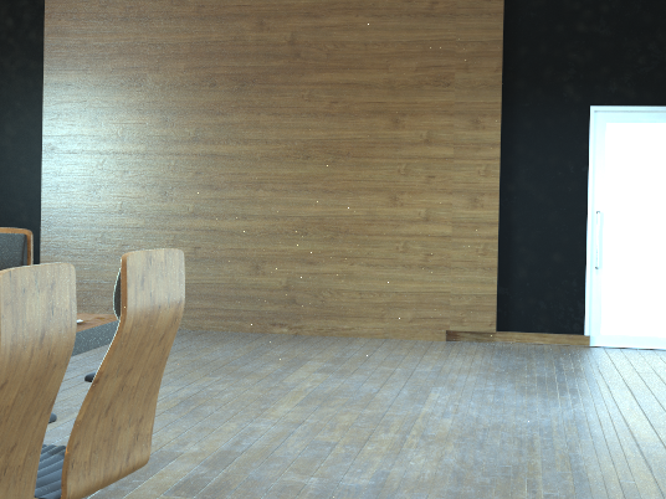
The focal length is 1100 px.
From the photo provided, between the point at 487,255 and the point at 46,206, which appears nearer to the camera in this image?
the point at 487,255

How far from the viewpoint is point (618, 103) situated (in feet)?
32.3

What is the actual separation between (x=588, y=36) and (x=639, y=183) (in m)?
1.39

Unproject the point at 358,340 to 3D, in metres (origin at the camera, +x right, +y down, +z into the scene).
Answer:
(0.23, 0.83, 10.01)

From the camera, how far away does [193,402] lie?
269 inches

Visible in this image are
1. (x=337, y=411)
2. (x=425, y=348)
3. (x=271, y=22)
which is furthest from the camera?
(x=271, y=22)

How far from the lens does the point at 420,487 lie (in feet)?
16.4

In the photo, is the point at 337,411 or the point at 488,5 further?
the point at 488,5

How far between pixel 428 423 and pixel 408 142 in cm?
421

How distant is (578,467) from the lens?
17.8 feet

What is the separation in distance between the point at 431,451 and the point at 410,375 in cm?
241

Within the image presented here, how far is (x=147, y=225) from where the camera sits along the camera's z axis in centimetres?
1056

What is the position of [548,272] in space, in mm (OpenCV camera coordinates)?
(1952, 206, 10029)

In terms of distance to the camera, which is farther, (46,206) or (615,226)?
(46,206)

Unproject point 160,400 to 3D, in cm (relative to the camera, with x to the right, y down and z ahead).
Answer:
(-108, 94, 690)

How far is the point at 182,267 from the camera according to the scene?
3496 millimetres

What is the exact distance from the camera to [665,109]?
32.1ft

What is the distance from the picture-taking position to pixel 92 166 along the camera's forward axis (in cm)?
1062

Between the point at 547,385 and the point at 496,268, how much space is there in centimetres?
232

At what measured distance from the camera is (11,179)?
1088 cm

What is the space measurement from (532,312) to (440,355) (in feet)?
4.31

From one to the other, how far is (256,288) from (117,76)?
2458 millimetres

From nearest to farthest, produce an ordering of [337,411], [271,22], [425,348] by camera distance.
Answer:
1. [337,411]
2. [425,348]
3. [271,22]
